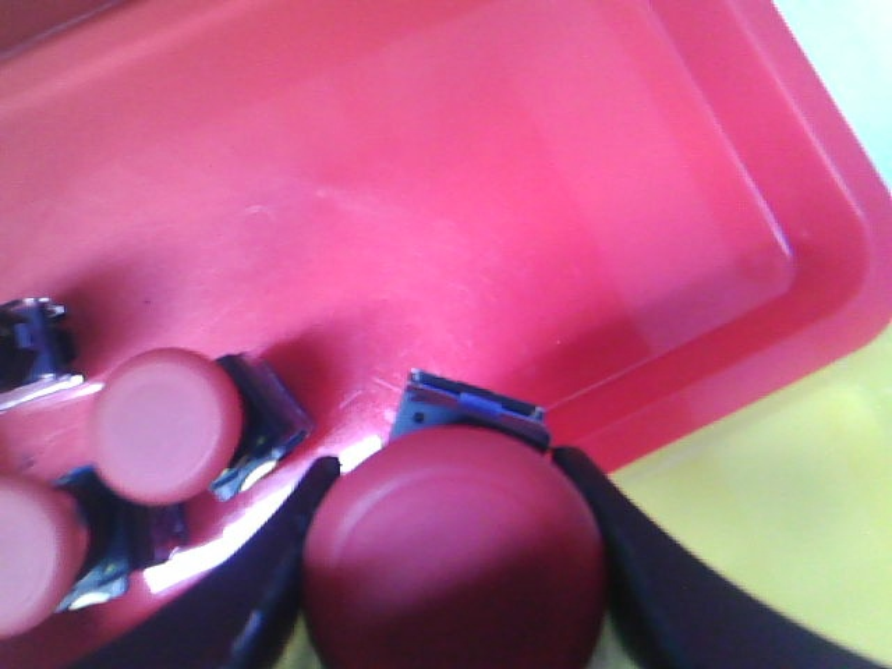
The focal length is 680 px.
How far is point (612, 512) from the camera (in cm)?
9.0
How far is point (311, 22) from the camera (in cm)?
26.8
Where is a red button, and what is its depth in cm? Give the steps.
Pixel: (453, 556)
Opposite edges: (305, 547), (601, 547)
Apparent span = 601 - 305 = 296 px
Real span ~ 3.6 cm
Distance from the camera = focal length * real span / apparent span = 680 * 3.6 / 296 = 8.3 cm
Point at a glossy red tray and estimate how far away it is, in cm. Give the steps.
Pixel: (605, 212)
Opposite edges: (78, 334), (873, 334)
Apparent span = 873 - 78 = 795 px
Real span ~ 26.8 cm
Distance from the camera = focal length * real span / apparent span = 680 * 26.8 / 795 = 22.9 cm
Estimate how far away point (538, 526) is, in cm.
8.1
